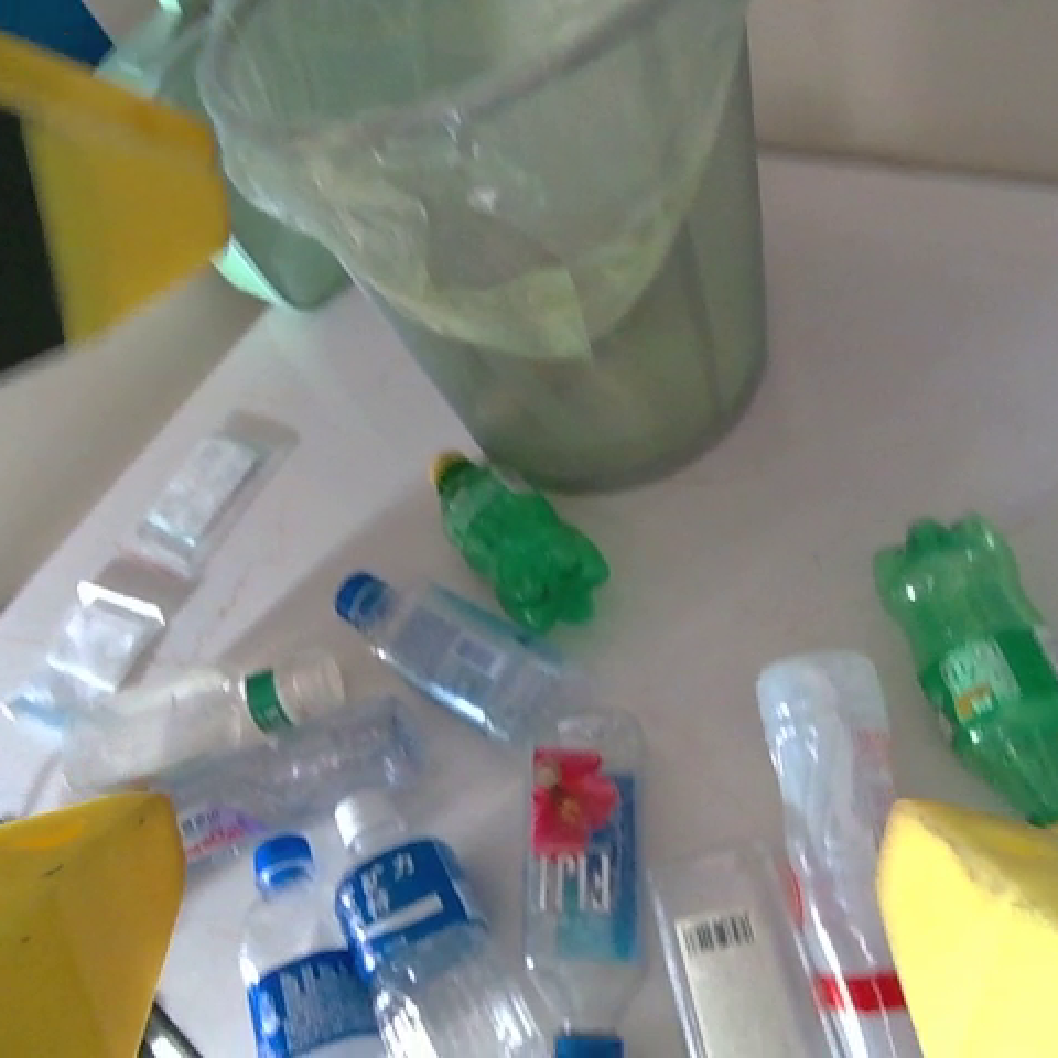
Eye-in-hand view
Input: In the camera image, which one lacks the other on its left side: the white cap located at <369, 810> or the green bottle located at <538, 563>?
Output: The white cap
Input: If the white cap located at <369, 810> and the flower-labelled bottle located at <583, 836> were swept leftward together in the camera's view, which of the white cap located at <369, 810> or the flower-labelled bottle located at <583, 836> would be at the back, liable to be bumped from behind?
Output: The flower-labelled bottle
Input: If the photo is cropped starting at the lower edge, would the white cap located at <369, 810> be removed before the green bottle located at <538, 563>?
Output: Yes
